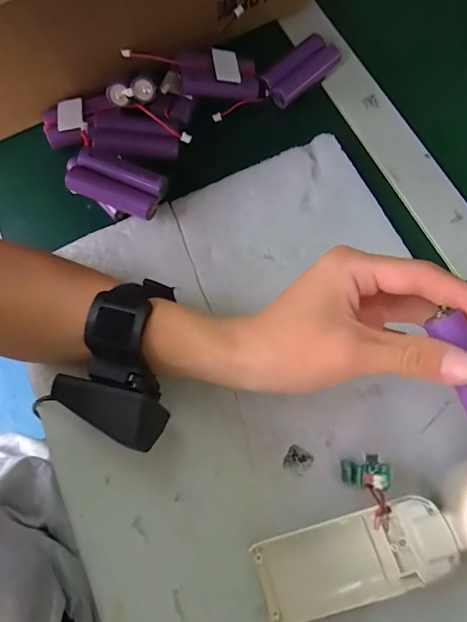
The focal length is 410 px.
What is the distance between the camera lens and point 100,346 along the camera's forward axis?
0.236 metres

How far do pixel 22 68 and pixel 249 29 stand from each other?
198mm

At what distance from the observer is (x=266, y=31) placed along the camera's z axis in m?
0.382

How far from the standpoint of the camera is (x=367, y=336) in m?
0.190

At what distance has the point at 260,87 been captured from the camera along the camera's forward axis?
0.343m

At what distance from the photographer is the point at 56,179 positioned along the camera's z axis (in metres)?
0.389

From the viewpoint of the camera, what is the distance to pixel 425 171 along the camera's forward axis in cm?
32.3

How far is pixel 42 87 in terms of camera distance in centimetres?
33.0

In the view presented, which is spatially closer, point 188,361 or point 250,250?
point 188,361

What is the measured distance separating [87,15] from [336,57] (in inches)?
7.81

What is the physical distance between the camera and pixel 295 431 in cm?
26.8

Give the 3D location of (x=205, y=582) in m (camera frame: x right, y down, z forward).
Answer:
(-0.017, 0.161, 0.244)

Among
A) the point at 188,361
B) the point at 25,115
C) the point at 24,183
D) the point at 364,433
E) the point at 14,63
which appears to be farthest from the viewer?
the point at 24,183

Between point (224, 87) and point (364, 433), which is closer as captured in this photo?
point (364, 433)

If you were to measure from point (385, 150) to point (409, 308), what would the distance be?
0.553ft

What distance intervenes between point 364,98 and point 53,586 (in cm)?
44.0

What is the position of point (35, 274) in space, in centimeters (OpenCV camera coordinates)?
(-12.2, -2.3, 25.4)

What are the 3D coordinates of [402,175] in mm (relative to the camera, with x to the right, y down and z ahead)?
(135, -108, 328)

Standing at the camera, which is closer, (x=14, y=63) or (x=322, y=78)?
(x=14, y=63)

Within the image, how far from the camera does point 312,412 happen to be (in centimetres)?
27.1

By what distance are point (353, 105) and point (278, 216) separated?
0.129 meters

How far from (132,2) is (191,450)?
1.012ft

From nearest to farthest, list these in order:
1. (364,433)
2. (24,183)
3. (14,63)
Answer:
1. (364,433)
2. (14,63)
3. (24,183)
